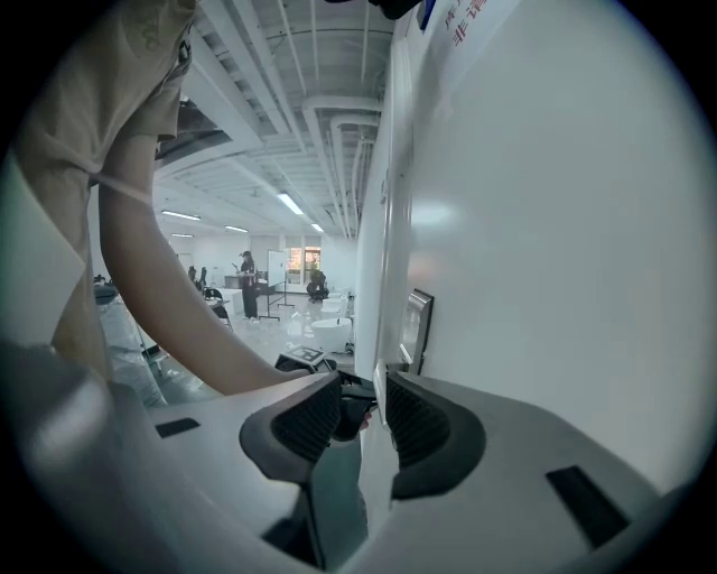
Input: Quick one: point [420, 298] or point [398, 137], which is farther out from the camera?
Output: point [398, 137]
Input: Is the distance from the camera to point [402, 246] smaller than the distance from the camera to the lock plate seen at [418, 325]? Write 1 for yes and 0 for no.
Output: 0
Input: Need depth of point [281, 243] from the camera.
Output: 3.963 metres
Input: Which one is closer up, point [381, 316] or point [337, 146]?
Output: point [381, 316]
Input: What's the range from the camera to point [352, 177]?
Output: 1.750 metres
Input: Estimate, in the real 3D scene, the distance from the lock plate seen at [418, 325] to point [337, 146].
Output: 1.669 metres
